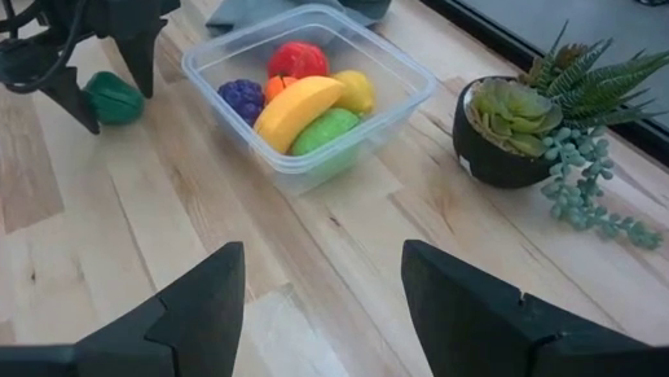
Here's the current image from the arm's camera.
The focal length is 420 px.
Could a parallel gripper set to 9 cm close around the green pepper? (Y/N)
Y.
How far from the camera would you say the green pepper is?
39 cm.
